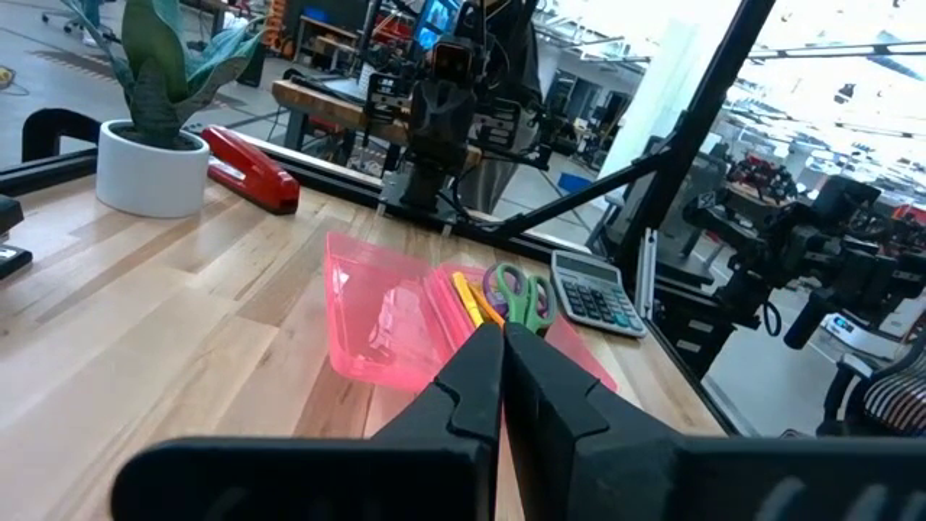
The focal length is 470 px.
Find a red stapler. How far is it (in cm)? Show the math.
Position in the image: (246, 172)
Edge pixels: (235, 191), (262, 152)
Apparent size = √((262 - 235)² + (191 - 152)²) = 47 px
Physical size ≈ 6.3 cm
Depth = focal length × physical size / apparent size = 470 × 6.3 / 47 = 63.0 cm
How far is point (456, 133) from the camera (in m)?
0.699
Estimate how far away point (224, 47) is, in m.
0.497
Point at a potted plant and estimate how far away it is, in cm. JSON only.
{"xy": [152, 159], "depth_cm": 46.2}
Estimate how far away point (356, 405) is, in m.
0.344
